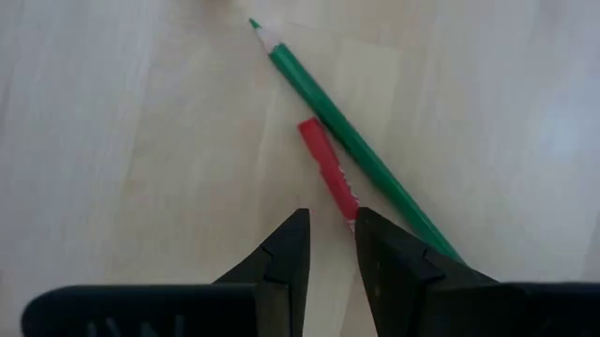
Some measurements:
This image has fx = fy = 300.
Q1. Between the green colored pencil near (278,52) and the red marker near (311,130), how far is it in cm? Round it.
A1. about 3 cm

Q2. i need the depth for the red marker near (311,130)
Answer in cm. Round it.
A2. about 12 cm

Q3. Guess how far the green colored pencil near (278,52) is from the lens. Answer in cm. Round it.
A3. about 11 cm

